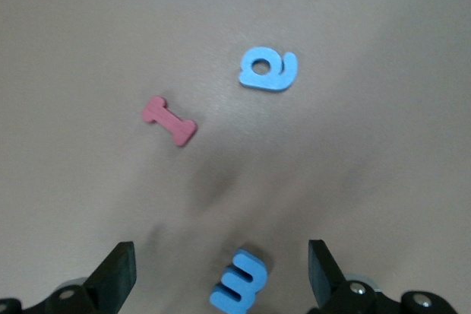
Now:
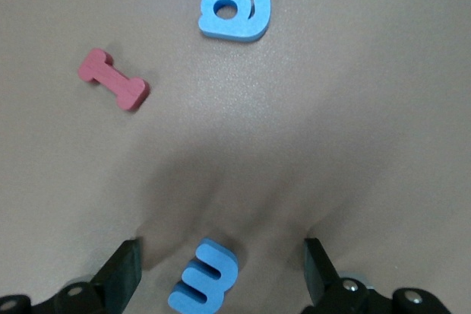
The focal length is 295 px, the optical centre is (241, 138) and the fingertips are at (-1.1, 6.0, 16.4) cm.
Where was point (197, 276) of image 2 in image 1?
[233, 279]
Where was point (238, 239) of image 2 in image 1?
[266, 249]
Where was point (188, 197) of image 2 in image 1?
[226, 215]
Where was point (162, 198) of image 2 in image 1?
[205, 215]
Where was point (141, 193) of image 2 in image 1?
[188, 211]
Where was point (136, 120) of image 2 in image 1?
[185, 153]
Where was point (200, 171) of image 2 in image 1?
[235, 194]
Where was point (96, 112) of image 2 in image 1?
[153, 146]
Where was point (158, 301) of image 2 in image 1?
[199, 299]
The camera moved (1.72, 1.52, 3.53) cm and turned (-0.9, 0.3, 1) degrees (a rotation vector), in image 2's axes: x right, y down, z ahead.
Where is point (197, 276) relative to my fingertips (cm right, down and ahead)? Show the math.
Same point in image 1: (233, 279)
Lens distortion: small
Without the rotation = (233, 279) rotated by (0.9, -0.3, -1) degrees = (234, 273)
Parallax in x = 234 - 197 = 37 px
Pixels from centre = 234 - 241 = -7 px
Depth = (focal length × move right - pixels from centre × move ahead) / parallax = (295 × 1.72 - (-7) × 3.53) / 37 = (507.4 - (-24.71)) / 37 = 532.11 / 37 = 14.4 cm
Right of the camera = (x - centre x) × depth / focal length = (197 - 241) × 14.4 / 295 = -2.1 cm
Down from the camera = (y - centre y) × depth / focal length = (276 - 138) × 14.4 / 295 = 6.7 cm
Offset = (right, down, depth) - fingertips = (-2.1, 6.7, 14.4) - (-1.1, 6.0, 16.4) = (-1.0, 0.7, -2.0) cm
Between the fingers? yes
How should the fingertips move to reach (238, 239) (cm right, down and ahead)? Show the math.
Same point in image 1: (266, 249)
Lens distortion: small
Without the rotation = (266, 249) rotated by (0.9, -0.3, -1) degrees = (266, 243)
Parallax in x = 266 - 238 = 28 px
Pixels from centre = 266 - 241 = 25 px
Depth = (focal length × move right - pixels from centre × move ahead) / parallax = (295 × 1.72 - 25 × 3.53) / 28 = (507.4 - 88.25) / 28 = 419.15 / 28 = 15.0 cm
Right of the camera = (x - centre x) × depth / focal length = (238 - 241) × 15.0 / 295 = -0.2 cm
Down from the camera = (y - centre y) × depth / focal length = (239 - 138) × 15.0 / 295 = 5.1 cm
Offset = (right, down, depth) - fingertips = (-0.2, 5.1, 15.0) - (-1.1, 6.0, 16.4) = (0.9, -0.9, -1.4) cm
Between the fingers? yes
